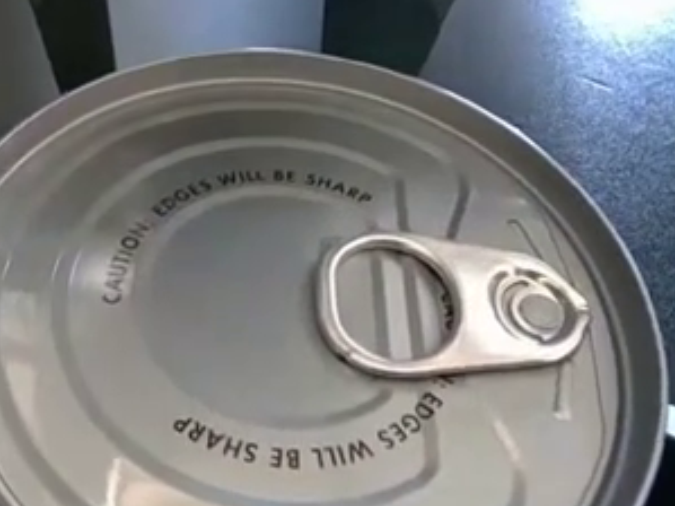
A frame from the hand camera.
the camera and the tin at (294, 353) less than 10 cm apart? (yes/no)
Yes.
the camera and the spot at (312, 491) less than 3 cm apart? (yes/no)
No.
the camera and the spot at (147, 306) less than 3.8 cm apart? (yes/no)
No.
